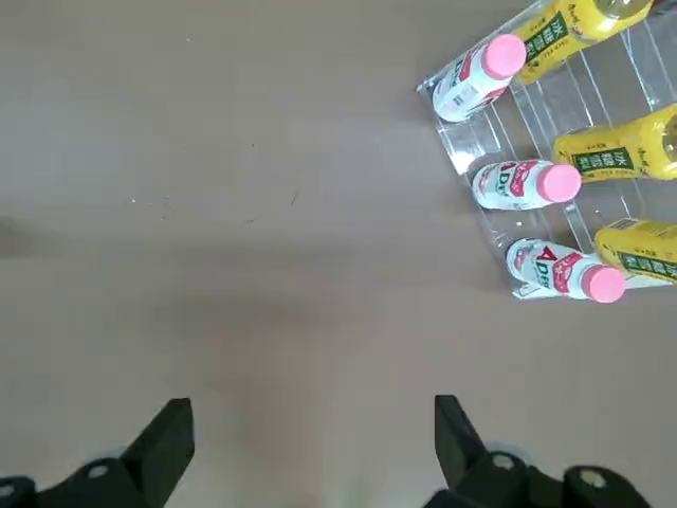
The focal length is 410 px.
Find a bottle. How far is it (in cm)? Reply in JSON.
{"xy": [482, 71], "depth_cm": 41.8}
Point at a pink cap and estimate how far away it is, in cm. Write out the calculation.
Location: (504, 57)
Endpoints: (490, 42), (518, 71)
Size in pixels = sqrt((518 - 490)^2 + (71 - 42)^2) = 40 px
Real size ≈ 4.0 cm
Distance from the camera = focal length * real size / size in pixels = 410 * 4.0 / 40 = 41.0 cm
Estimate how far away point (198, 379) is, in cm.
65.8
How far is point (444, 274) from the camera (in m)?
0.633
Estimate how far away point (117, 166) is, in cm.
61.0
